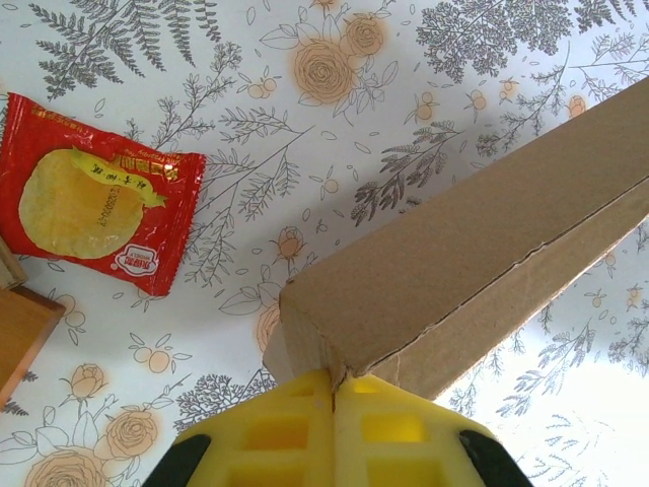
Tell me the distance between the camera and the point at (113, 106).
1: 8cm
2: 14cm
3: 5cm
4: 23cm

4: 23cm

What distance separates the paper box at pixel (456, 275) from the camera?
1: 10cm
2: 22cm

1: 10cm

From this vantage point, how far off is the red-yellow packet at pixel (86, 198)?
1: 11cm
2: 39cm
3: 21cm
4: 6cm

3: 21cm

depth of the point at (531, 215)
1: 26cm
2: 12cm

2: 12cm

